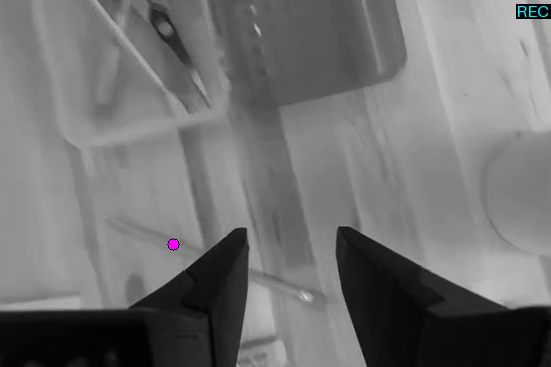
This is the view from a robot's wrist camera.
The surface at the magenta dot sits 27 centimeters from the camera.
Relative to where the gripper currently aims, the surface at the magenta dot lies 9 centimeters left and 9 centimeters down.
